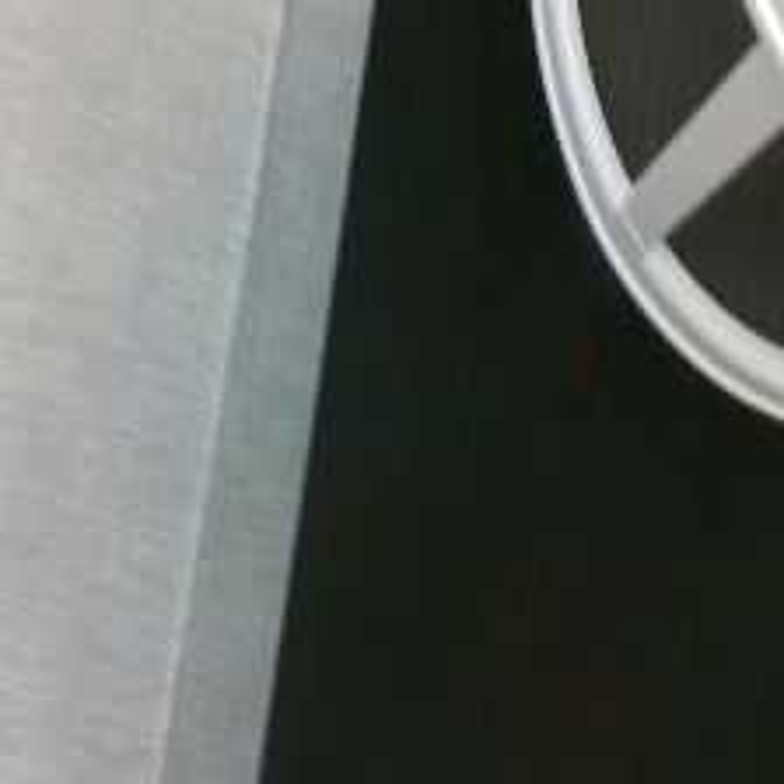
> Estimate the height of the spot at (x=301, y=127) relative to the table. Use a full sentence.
Relative to the table, the height of the spot at (x=301, y=127) is 0.0cm.
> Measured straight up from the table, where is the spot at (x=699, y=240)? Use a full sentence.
Relative to the table, the height of the spot at (x=699, y=240) is 2.6cm.
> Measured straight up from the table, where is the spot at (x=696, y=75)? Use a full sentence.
The spot at (x=696, y=75) is 2.0cm above the table.
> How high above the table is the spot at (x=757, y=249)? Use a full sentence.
The spot at (x=757, y=249) is 2.5cm above the table.
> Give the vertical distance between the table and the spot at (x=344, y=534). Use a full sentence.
Measured up from the table, the spot at (x=344, y=534) is at 0.0cm.
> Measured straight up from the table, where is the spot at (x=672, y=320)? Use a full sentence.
Measured up from the table, the spot at (x=672, y=320) is at 1.8cm.
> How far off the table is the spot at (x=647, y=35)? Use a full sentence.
The spot at (x=647, y=35) is 1.9cm above the table.
